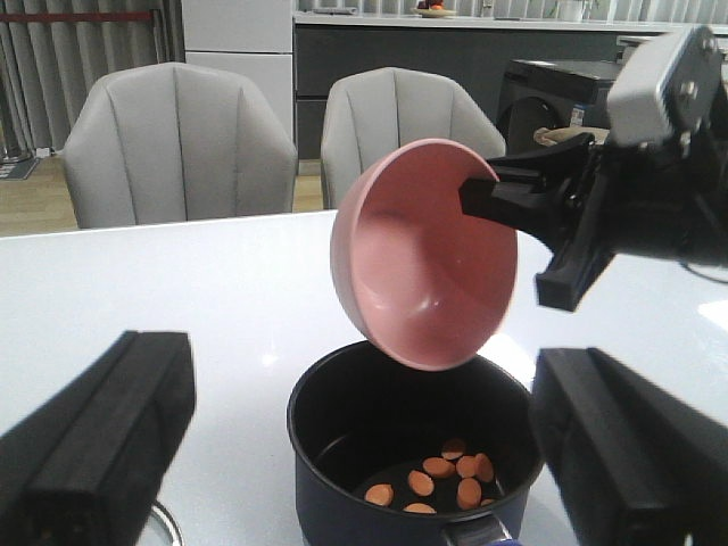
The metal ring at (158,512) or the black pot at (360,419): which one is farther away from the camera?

The black pot

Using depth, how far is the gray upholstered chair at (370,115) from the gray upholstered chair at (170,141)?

47.4 cm

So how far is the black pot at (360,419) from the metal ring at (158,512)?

16.1 cm

